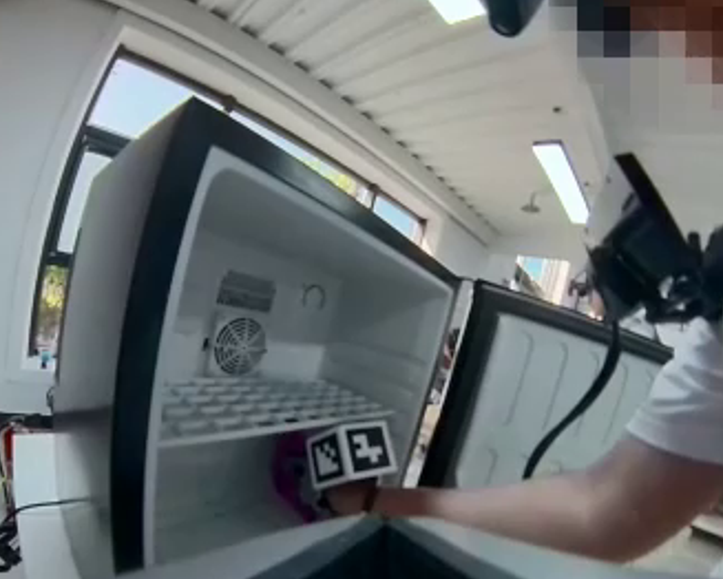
Q1. Which sits in front relative to the camera, the spot at pixel 498,215 or the spot at pixel 368,370?
A1. the spot at pixel 368,370

Q2. At what distance from the camera does the spot at pixel 277,224 appear?
A2. 29 cm from the camera.

Q3. What's the z-distance of the spot at pixel 158,255 from the camera?
A3. Roughly 16 cm from the viewpoint.

Q4. Tell me the distance from the camera to the spot at pixel 301,288.
A4. Estimated at 49 cm.

Q5. Please tell me the depth of the spot at pixel 560,237 as seen from the camera.
A5. The spot at pixel 560,237 sits about 370 cm away.

Q6. What's the distance to the spot at pixel 222,321 from the camera position?
A6. Its depth is about 40 cm.

